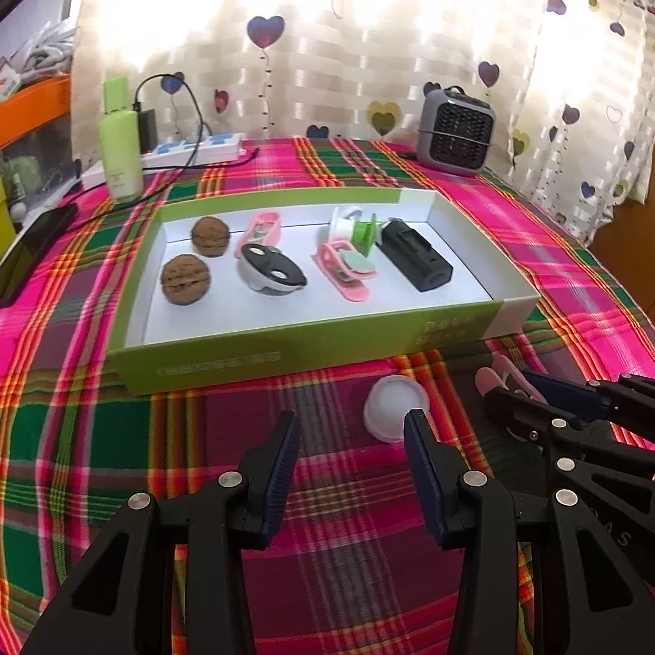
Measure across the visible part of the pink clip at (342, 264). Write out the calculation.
Real size ~ 4.4 cm
Opposite edges: (323, 243), (369, 294)
Size in pixels = sqrt((369 - 323)**2 + (294 - 243)**2) = 69 px
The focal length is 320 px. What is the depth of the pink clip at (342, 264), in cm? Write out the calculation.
Depth = focal length * real size / size in pixels = 320 * 4.4 / 69 = 20.4 cm
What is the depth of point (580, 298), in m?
0.25
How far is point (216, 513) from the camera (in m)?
0.06
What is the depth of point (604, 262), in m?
0.78
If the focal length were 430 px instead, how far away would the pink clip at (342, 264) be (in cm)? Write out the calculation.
Depth = focal length * real size / size in pixels = 430 * 4.4 / 69 = 27.4 cm
